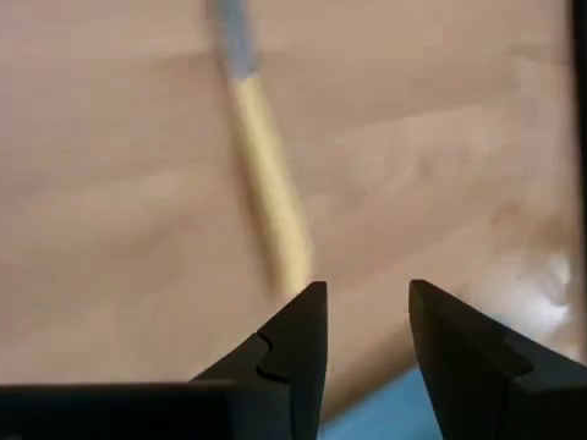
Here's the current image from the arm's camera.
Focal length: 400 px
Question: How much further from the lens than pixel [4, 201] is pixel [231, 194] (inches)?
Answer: 2.0

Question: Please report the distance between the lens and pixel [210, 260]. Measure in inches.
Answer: 7.6

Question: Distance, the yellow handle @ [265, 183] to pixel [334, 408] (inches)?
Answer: 5.7

